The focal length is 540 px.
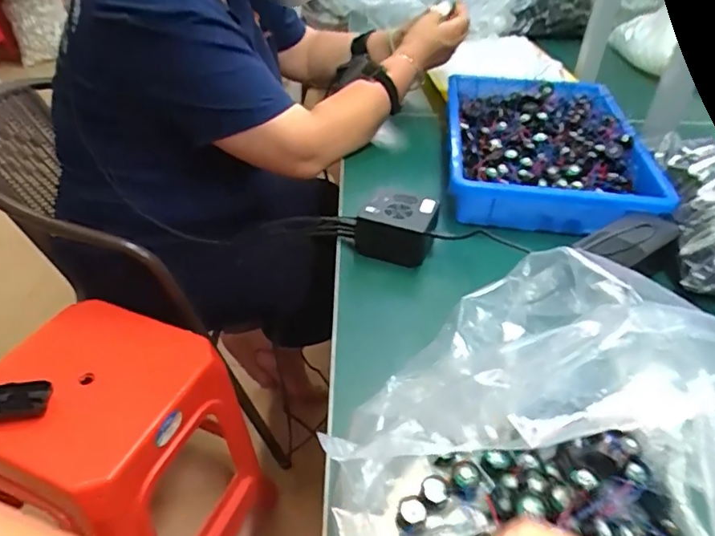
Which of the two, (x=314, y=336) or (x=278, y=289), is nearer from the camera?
(x=278, y=289)

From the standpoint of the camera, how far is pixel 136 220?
0.89 metres

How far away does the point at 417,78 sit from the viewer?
864 mm

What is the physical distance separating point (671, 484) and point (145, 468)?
2.087 ft

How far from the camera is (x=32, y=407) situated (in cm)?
75.7

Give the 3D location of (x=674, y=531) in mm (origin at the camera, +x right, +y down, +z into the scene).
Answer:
(207, 172, 365)

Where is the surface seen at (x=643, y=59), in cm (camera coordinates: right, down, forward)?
(60.9, -44.4, 118.7)

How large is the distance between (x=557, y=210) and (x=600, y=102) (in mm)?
262

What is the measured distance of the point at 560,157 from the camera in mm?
718

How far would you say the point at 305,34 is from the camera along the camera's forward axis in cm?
107.3

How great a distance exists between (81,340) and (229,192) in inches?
14.29

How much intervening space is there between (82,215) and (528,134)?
2.423ft

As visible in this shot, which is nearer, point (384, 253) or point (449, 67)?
point (384, 253)

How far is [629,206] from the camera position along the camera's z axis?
0.63 m

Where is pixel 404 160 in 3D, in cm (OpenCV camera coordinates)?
(7.3, -16.9, 86.4)

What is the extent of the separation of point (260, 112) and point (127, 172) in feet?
0.80

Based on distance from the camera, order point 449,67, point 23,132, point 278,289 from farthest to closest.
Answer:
point 23,132, point 449,67, point 278,289

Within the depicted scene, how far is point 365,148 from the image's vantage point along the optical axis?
0.84 meters

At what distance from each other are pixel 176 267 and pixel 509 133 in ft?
1.99

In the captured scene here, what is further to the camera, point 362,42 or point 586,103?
point 362,42

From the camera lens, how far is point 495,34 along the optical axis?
108.9 cm

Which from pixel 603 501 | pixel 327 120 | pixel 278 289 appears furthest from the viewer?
pixel 278 289

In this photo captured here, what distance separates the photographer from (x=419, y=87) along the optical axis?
0.89m
